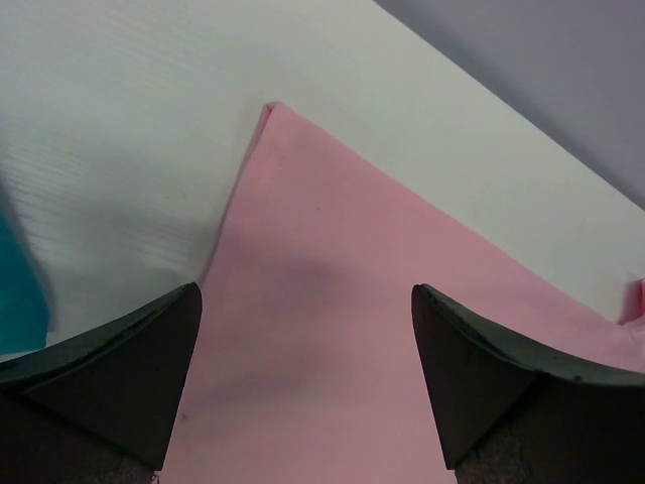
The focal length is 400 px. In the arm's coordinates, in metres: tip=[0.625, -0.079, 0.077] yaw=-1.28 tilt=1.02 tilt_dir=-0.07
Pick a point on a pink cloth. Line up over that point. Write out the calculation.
Pink cloth: at (305, 390)
Spot straight below the gripper: (261, 284)
Gap right in the picture ≈ 0.026 m
Gap up in the picture ≈ -0.055 m
Picture right, in the arm's axes = (cos(yaw), sin(yaw)) = (cos(-1.28), sin(-1.28)) = (0.287, -0.958)
Picture up, in the arm's axes = (-sin(yaw), cos(yaw)) = (0.958, 0.287)
Move = gap right × picture right + gap up × picture up = 0.026 × (0.287, -0.958) + (-0.055) × (0.958, 0.287) = (-0.045, -0.041) m
Target = tip + move = (0.625, -0.079) + (-0.045, -0.041) = (0.580, -0.120) m
Distance to move = √((-0.045)² + (-0.041)²) = 0.061 m
Lined up before the move (within 0.02 m)? 0.061 ≥ 0.02, so no
